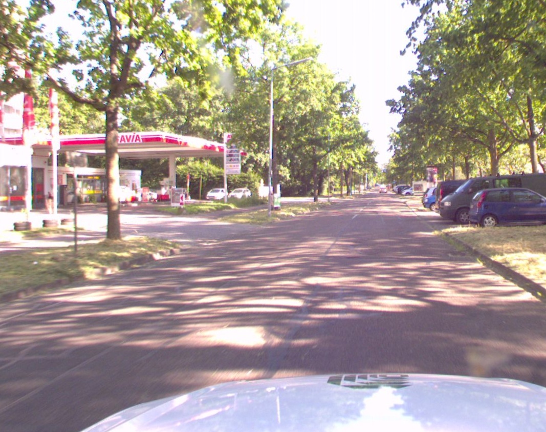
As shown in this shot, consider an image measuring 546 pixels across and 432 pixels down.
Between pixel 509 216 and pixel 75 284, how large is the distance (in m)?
13.2

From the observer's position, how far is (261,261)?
11572 millimetres

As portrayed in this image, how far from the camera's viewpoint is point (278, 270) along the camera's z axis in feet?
32.5

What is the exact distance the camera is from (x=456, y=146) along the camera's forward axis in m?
45.5

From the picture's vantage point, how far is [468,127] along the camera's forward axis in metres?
39.9

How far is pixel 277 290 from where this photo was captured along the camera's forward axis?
7.74m

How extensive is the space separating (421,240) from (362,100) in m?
38.7

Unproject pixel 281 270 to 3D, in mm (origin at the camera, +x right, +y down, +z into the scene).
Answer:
(255, 1028, 9846)

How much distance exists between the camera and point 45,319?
24.1 ft

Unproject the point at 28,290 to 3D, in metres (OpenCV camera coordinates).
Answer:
(-4.12, 1.25, 9.69)

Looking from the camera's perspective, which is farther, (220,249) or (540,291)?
(220,249)

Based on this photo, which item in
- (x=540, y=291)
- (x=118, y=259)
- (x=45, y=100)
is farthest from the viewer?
(x=45, y=100)

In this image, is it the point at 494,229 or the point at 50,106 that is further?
the point at 50,106

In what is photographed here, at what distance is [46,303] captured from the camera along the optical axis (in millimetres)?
8848

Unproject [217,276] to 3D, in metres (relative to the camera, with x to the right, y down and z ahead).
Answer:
(-0.94, 1.12, 9.82)

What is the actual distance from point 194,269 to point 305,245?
3750 mm

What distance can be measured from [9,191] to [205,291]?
33.0m

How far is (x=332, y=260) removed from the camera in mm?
10880

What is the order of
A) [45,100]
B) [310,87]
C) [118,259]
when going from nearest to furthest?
[118,259] < [45,100] < [310,87]

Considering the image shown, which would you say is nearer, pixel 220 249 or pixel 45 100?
pixel 220 249

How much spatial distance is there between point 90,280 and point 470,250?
330 inches

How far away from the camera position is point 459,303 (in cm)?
644

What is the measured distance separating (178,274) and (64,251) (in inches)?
197
